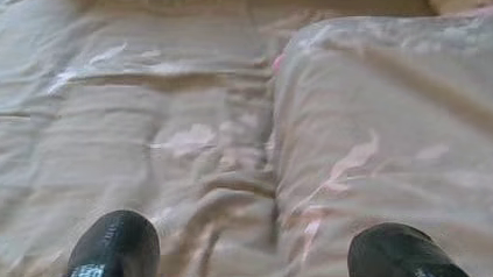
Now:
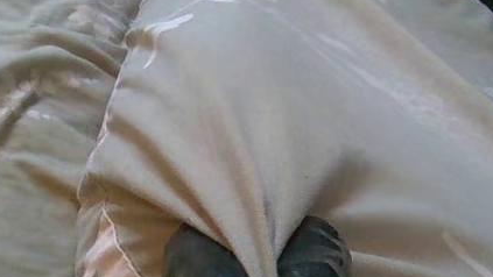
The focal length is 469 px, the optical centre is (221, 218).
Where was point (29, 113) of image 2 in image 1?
[217, 247]
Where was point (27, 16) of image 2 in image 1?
[191, 171]
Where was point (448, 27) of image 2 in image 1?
out of view
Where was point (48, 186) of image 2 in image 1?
out of view
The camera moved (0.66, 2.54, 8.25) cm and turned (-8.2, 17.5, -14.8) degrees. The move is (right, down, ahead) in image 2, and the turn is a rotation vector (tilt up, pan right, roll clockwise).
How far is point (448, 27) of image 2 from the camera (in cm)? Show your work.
Same point in image 1: out of view, so can't triangulate
Depth: about 44.6 cm
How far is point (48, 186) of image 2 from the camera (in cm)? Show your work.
Same point in image 1: out of view, so can't triangulate
Depth: about 33.9 cm
